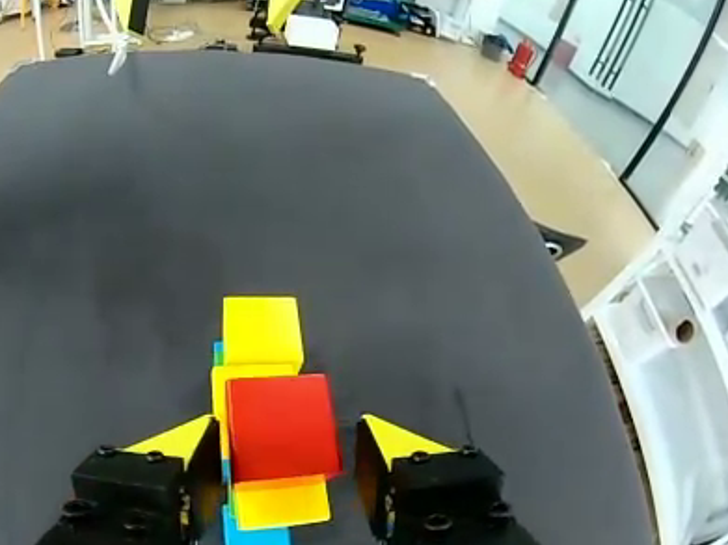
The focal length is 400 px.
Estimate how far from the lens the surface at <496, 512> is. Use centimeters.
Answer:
6.8 cm
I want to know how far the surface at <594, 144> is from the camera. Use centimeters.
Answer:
319.9 cm
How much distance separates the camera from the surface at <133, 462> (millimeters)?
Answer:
69 mm
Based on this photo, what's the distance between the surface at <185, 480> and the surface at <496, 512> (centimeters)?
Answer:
6.8 cm
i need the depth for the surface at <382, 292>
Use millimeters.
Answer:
291 mm
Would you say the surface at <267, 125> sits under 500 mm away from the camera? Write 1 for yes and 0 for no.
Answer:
1
